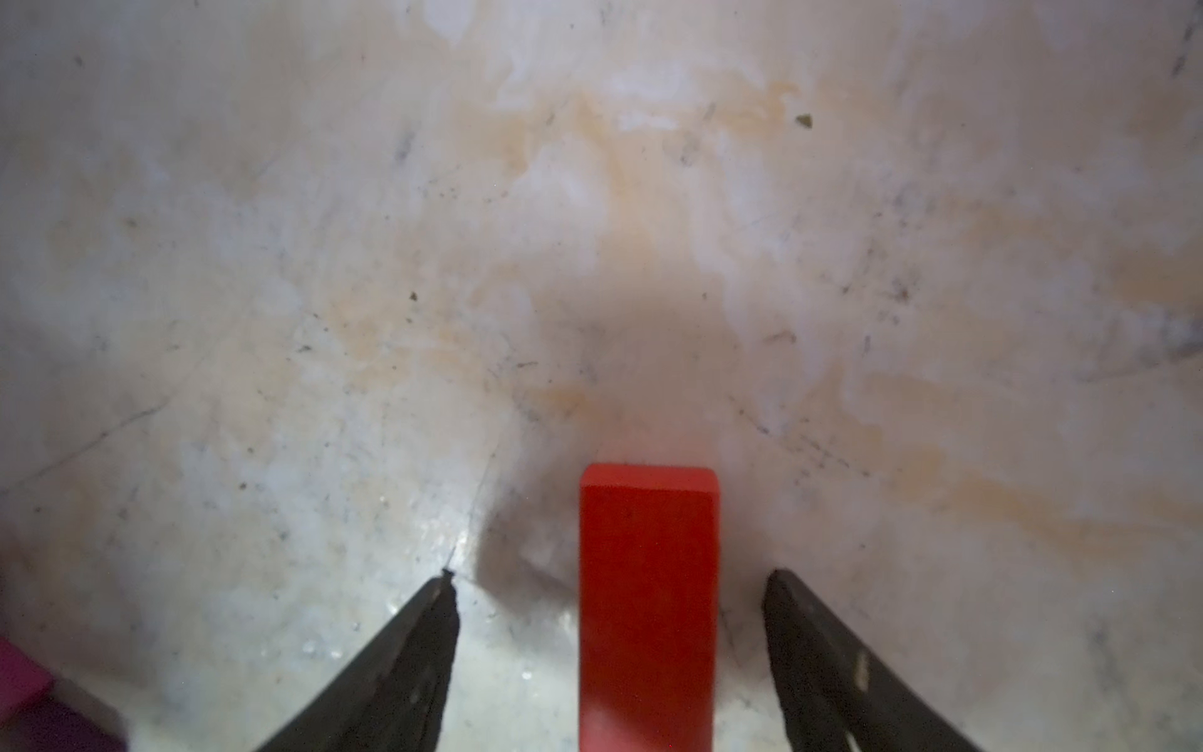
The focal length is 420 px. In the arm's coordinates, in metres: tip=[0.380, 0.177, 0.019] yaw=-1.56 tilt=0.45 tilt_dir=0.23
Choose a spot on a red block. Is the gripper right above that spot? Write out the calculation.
Red block: pixel (646, 586)
Spot straight below the gripper: (605, 612)
Gap right in the picture ≈ 0.010 m
Gap up in the picture ≈ 0.008 m
Picture right, in the arm's axes = (cos(yaw), sin(yaw)) = (cos(-1.56), sin(-1.56)) = (0.011, -1.000)
Picture up, in the arm's axes = (-sin(yaw), cos(yaw)) = (1.000, 0.011)
Move = gap right × picture right + gap up × picture up = 0.010 × (0.011, -1.000) + 0.008 × (1.000, 0.011) = (0.008, -0.010) m
Goal = tip + move = (0.380, 0.177) + (0.008, -0.010) = (0.388, 0.167) m
Length of the move = √(0.008² + (-0.010)²) = 0.013 m
Lined up (within 0.02 m)? 0.013 < 0.02, so yes
